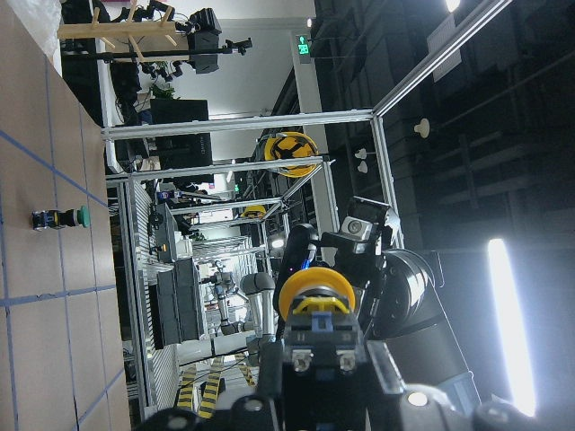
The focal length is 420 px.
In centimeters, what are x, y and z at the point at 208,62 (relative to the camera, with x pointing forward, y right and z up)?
(218.0, -42.4, 81.0)

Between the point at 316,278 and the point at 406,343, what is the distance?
0.275 metres

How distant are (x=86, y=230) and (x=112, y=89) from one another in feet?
4.352

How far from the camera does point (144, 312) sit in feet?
5.852

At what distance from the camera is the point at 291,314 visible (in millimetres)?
170

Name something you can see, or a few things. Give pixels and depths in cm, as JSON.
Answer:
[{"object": "cap", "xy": [314, 293], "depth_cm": 18.6}]

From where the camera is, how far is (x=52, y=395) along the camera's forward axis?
66.7 cm

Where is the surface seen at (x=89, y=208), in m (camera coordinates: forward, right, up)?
(1.042, -0.502, 0.021)

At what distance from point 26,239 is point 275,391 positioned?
0.660 m

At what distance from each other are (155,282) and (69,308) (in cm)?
121.6

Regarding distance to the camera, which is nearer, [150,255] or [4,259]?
[4,259]

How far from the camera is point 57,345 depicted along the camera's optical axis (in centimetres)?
71.0

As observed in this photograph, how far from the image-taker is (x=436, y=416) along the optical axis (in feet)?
0.334

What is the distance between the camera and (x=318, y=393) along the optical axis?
123mm

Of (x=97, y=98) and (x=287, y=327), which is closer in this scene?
(x=287, y=327)

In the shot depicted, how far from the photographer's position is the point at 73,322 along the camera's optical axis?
809 mm

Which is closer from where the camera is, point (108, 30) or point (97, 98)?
point (108, 30)

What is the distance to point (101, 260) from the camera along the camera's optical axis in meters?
1.090
